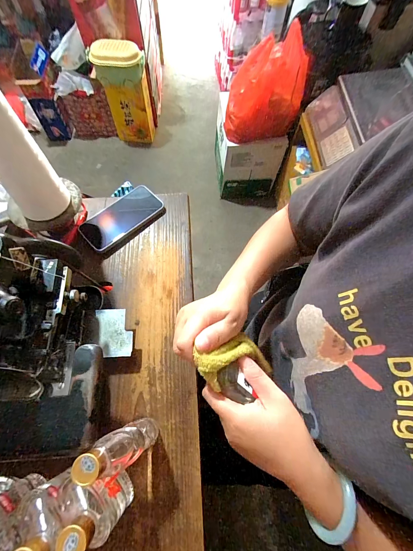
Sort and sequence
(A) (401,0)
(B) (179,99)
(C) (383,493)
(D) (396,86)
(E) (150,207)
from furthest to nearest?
(B) (179,99)
(D) (396,86)
(A) (401,0)
(E) (150,207)
(C) (383,493)

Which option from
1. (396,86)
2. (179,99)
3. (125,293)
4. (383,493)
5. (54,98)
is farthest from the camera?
(179,99)

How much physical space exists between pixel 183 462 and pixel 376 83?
4.396 feet

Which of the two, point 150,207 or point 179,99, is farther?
point 179,99

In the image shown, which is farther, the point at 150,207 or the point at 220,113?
the point at 220,113

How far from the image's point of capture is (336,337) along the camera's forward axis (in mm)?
263

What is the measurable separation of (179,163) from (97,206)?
1.379 meters

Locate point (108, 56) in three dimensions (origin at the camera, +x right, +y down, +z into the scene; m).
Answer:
(-0.446, -0.986, 1.190)

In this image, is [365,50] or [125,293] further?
[365,50]

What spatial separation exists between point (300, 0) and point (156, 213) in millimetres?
1399

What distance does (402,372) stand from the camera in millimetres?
221

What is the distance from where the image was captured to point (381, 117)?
129.8 centimetres

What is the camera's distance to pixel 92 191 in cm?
151.9

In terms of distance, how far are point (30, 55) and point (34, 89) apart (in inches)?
5.46

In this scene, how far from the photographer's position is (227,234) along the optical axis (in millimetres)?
1435

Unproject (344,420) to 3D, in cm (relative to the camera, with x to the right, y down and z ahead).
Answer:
(13.0, 13.8, 24.2)

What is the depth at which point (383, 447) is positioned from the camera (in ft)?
0.713

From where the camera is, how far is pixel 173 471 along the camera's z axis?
31.7 cm

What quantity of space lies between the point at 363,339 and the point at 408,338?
0.034 metres

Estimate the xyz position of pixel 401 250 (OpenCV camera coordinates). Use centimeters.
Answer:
(16.8, -2.1, 23.2)

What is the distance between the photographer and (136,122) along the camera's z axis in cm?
158.8

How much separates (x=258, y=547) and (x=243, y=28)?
2.356 m

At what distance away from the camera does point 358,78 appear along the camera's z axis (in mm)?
965
